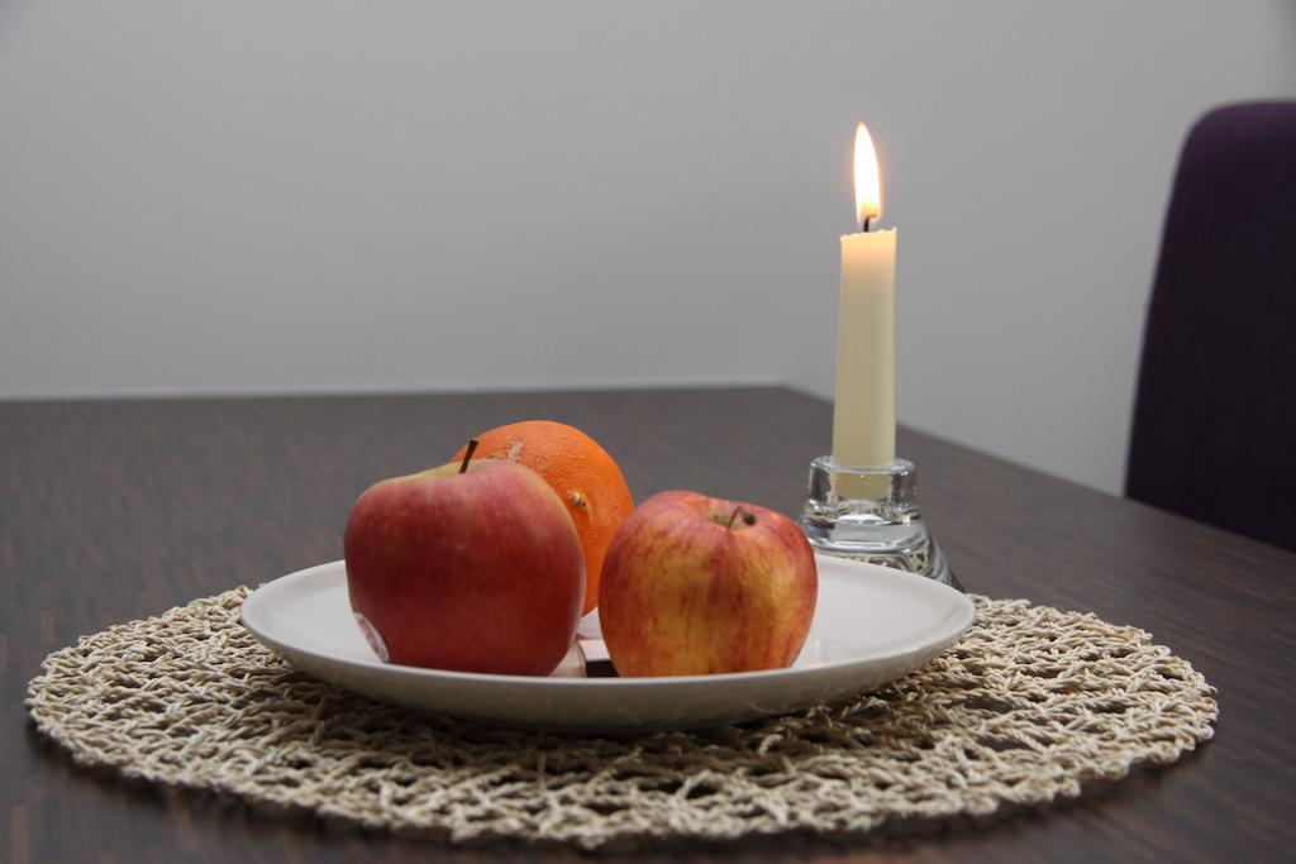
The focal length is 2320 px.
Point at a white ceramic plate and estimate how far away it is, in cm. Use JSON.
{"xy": [827, 664], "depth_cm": 71.2}
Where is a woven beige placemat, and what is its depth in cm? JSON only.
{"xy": [635, 788], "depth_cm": 68.7}
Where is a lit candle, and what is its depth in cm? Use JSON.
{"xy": [866, 328], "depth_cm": 88.3}
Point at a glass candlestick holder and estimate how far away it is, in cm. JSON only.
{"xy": [872, 518], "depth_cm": 88.3}
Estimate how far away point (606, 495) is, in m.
0.860
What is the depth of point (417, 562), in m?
0.732
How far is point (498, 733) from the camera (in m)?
0.734
